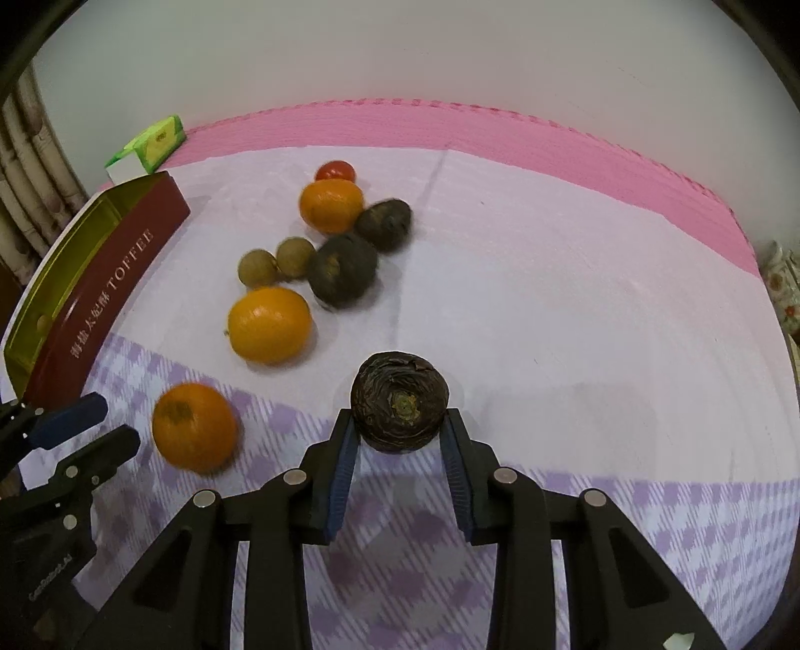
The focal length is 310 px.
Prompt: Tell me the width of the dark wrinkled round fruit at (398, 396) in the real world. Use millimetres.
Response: 34 millimetres.

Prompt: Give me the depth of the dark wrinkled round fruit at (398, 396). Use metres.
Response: 0.109 metres.

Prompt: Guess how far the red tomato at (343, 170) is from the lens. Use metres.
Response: 0.193 metres.

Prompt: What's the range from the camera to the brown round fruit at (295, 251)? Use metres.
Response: 0.157 metres.

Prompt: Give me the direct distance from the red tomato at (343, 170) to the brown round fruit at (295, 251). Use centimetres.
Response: 8.2 centimetres.

